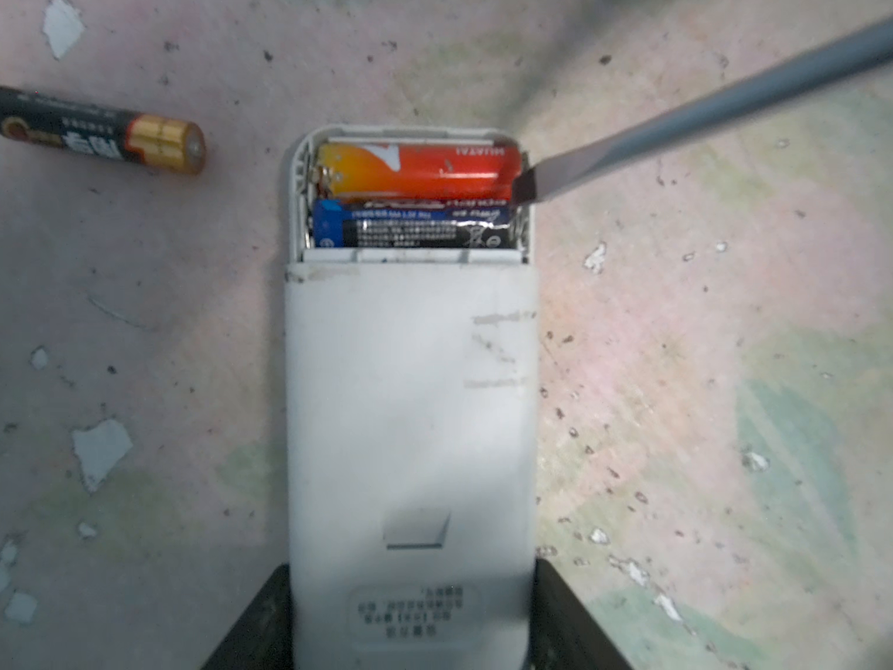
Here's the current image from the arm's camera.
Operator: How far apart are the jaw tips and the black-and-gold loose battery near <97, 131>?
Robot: 11.7 cm, roughly.
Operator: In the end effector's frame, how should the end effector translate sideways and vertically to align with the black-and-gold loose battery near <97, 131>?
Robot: Go 6.6 cm left and 8.9 cm up.
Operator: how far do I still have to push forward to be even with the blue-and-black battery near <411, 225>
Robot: Roughly 2.2 cm ahead of the tips.
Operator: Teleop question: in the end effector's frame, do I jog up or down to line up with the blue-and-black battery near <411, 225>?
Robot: Go up.
